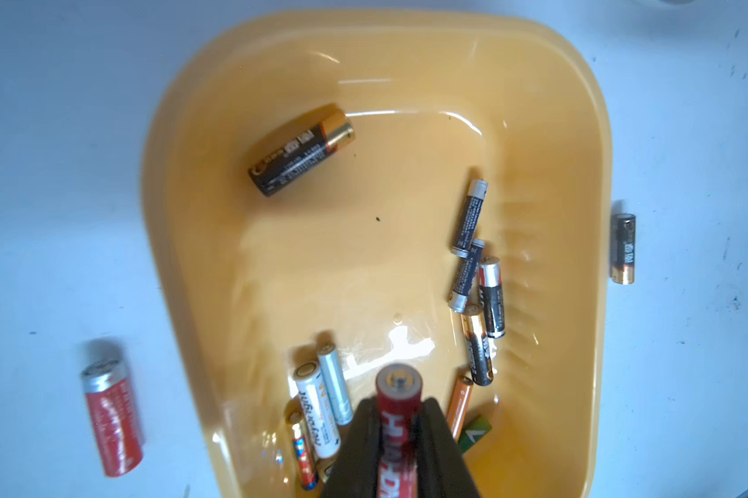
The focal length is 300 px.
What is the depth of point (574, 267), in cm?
14.3
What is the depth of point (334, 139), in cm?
13.5
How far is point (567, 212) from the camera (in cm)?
14.1
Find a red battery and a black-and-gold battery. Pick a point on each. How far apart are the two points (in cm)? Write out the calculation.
Red battery: at (107, 391), depth ≈ 12.5 cm
Black-and-gold battery: at (328, 136), depth ≈ 13.4 cm
Gap across the image ≈ 13.7 cm
Depth gap = 13.4 − 12.5 = 0.9 cm
Straight-line distance = √(gap across the image² + depth gap²) = √(13.7² + 0.9²) = 13.7 cm
